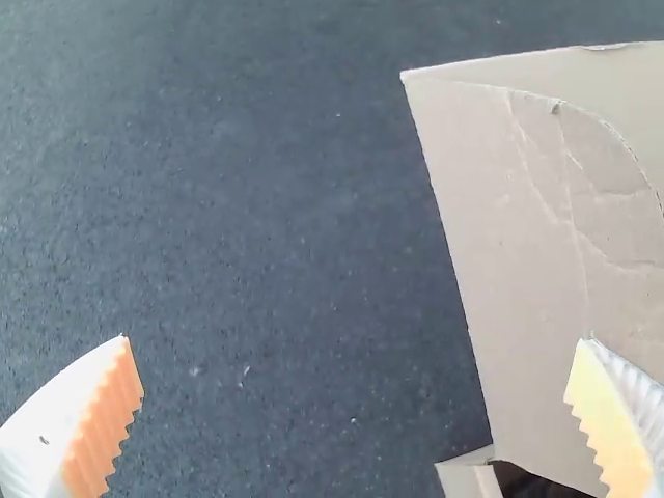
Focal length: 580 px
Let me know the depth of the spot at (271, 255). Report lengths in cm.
Along the camera's viewing axis, the spot at (271, 255) is 28.8 centimetres out.
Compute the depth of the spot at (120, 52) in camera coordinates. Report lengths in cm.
The spot at (120, 52) lies at roughly 33.7 centimetres from the camera.
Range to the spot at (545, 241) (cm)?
The estimated depth of the spot at (545, 241) from the camera is 15.8 centimetres.
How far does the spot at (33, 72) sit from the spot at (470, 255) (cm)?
In the real scene, the spot at (470, 255) and the spot at (33, 72) are separated by 34.4 centimetres, point to point.
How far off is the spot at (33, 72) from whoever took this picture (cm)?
The distance from the camera to the spot at (33, 72) is 33.3 centimetres.
